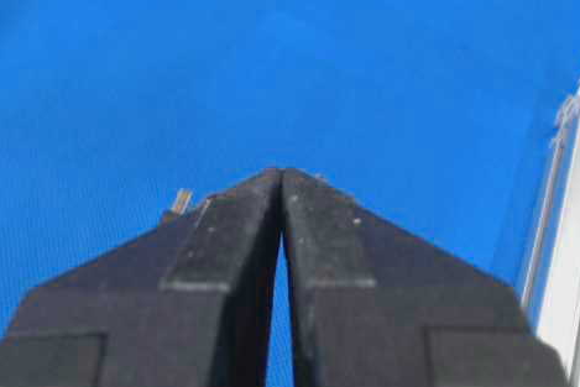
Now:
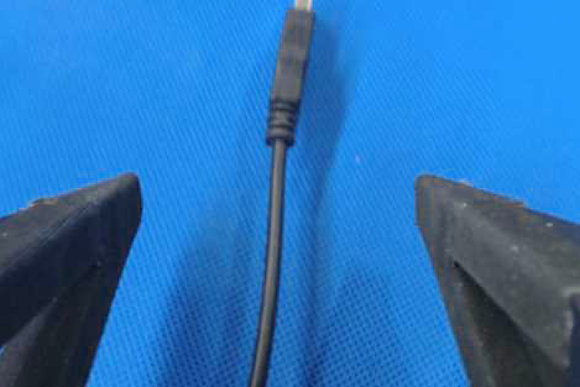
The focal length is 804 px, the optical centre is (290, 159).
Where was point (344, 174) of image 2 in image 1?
hidden
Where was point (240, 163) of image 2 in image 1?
hidden
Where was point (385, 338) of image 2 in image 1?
out of view
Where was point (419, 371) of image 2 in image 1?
out of view
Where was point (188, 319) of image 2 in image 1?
out of view
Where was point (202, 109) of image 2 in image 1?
hidden
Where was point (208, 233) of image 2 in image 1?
out of view
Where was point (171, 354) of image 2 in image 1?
out of view
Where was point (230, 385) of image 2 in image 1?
out of view
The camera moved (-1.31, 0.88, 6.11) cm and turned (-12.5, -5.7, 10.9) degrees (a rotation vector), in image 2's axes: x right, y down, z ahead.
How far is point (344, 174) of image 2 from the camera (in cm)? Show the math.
In image 1: hidden, so can't triangulate
Depth ≈ 19.0 cm
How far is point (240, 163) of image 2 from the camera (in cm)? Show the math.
In image 1: hidden, so can't triangulate
Depth ≈ 19.0 cm
